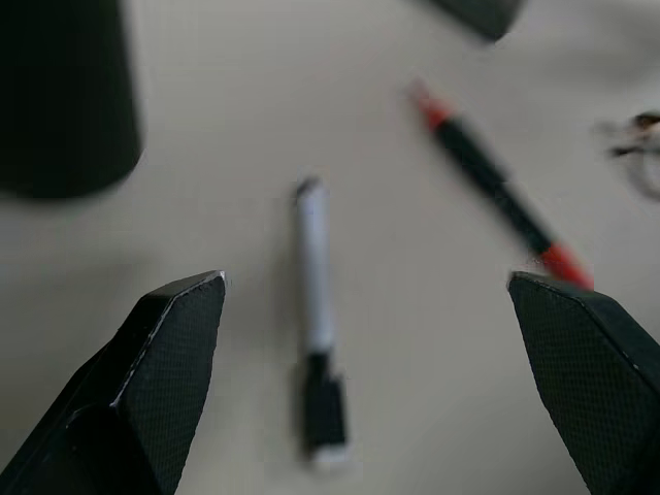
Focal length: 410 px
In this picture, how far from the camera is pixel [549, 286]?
Maybe 8.4 centimetres.
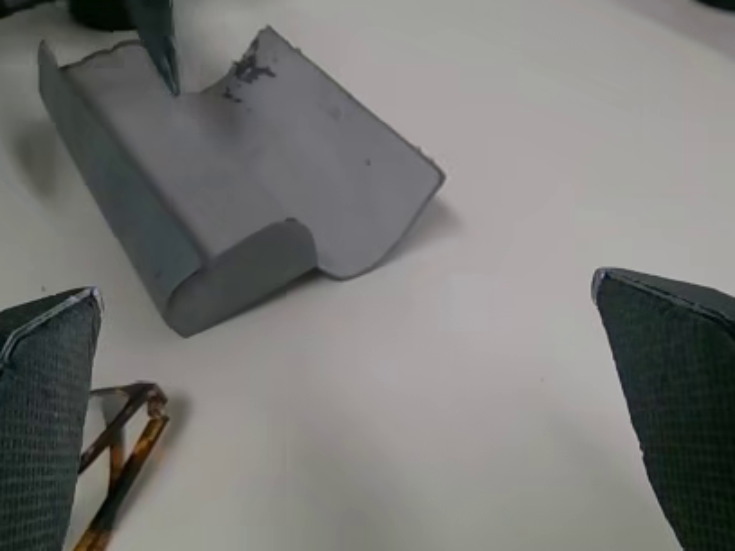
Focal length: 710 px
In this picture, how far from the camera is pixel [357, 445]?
Maybe 21.3 centimetres.
